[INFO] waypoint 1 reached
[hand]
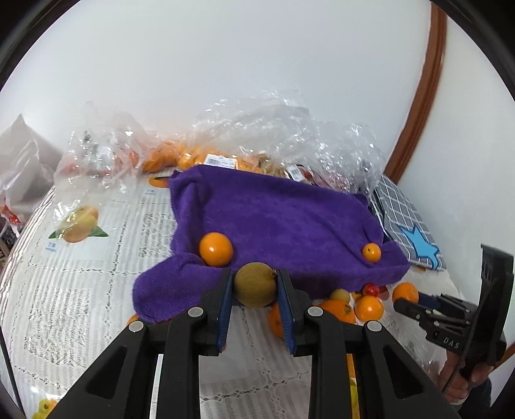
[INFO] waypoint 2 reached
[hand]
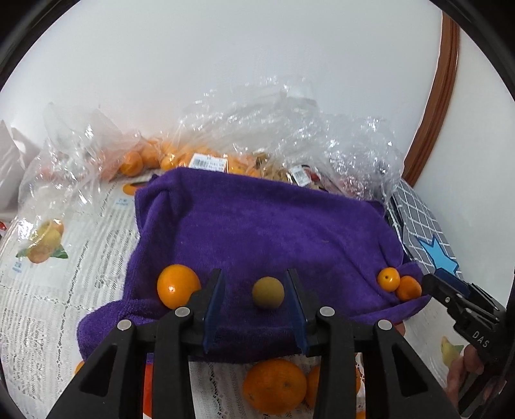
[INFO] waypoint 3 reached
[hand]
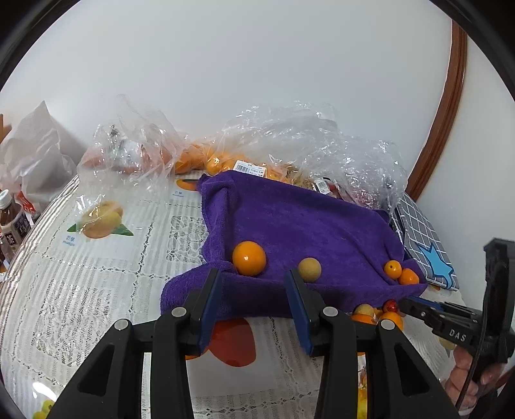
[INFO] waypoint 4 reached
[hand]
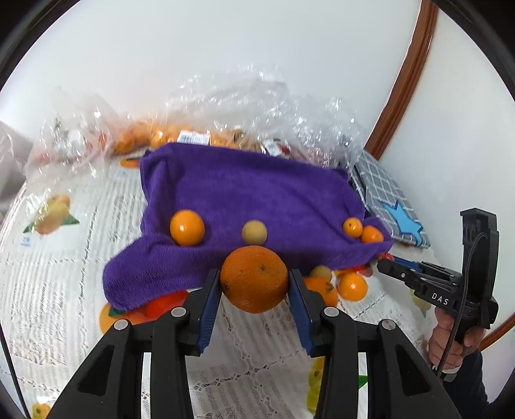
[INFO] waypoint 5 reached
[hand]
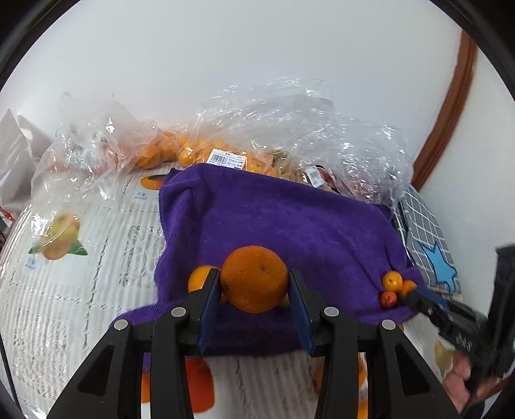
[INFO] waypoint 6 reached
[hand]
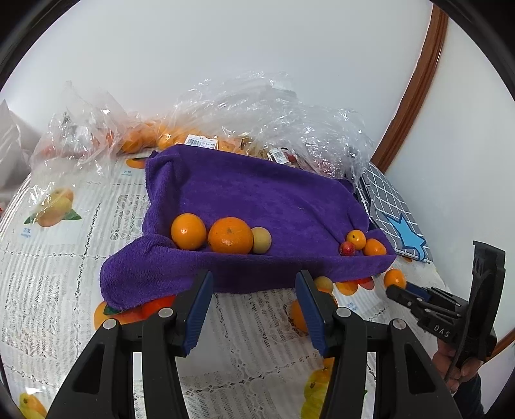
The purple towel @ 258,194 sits 30.0 centimeters from the camera.
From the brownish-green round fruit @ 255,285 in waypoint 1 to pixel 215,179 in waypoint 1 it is 23.1 centimeters.
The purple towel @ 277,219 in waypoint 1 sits 29.6 centimeters from the camera.
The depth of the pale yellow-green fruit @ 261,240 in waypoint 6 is 19.7 centimeters.
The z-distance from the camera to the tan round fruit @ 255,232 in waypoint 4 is 19.9 centimeters.
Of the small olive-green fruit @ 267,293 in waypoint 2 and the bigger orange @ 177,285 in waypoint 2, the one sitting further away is the small olive-green fruit.
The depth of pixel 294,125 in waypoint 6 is 40.1 centimeters.
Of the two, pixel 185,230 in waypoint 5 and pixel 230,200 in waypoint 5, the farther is pixel 230,200 in waypoint 5.
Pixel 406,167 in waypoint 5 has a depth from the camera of 31.2 centimeters.
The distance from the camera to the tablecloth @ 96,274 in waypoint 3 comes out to 13.8 centimeters.
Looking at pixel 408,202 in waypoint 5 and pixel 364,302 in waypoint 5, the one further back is pixel 408,202 in waypoint 5.
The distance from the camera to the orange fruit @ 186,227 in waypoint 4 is 16.8 centimeters.
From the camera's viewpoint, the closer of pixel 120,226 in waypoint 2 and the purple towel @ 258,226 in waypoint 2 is pixel 120,226 in waypoint 2.
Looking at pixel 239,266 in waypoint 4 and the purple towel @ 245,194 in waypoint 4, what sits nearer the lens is pixel 239,266 in waypoint 4.
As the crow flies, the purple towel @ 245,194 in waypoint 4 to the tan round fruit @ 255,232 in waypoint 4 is 9.6 centimeters.
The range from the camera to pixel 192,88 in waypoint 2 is 29.1 centimeters.
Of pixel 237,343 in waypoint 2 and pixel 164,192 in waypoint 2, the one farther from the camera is pixel 164,192 in waypoint 2.
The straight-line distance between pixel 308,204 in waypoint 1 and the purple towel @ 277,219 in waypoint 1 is 9.7 centimeters.
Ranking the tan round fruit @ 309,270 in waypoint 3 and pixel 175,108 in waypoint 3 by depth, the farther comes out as pixel 175,108 in waypoint 3.
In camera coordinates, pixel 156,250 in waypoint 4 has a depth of 13.1 centimeters.
